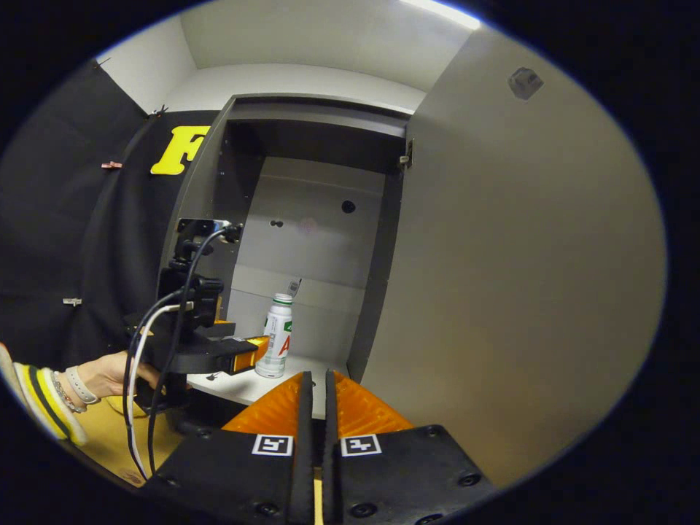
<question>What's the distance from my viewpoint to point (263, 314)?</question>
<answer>53 cm</answer>
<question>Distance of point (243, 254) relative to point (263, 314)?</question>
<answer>18 cm</answer>
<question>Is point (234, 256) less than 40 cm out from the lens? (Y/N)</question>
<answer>N</answer>
